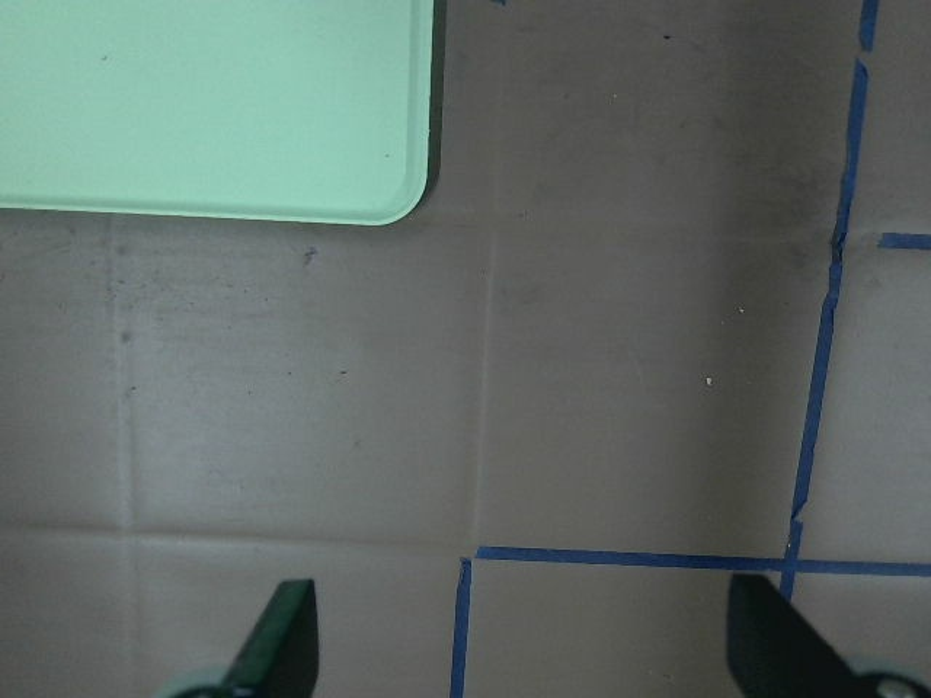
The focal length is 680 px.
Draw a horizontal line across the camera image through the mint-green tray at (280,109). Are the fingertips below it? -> yes
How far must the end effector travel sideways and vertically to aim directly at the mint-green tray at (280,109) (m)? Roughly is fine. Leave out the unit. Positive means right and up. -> [-0.13, 0.18]
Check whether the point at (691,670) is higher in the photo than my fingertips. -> no
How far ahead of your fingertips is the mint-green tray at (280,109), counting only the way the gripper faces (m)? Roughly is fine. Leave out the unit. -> 0.29
